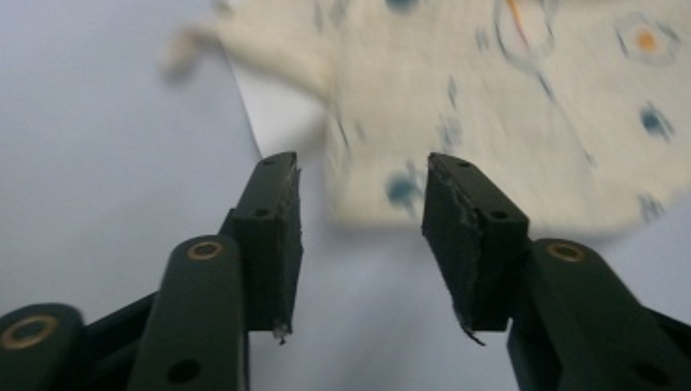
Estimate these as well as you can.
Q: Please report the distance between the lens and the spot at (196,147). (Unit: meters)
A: 0.153 meters
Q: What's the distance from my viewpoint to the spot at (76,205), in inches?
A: 5.5 inches
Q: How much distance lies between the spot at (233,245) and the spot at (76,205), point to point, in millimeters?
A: 97 millimeters
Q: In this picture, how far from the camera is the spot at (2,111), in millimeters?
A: 143 millimeters
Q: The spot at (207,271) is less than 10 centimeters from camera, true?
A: Yes
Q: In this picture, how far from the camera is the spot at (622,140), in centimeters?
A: 18.7 centimeters
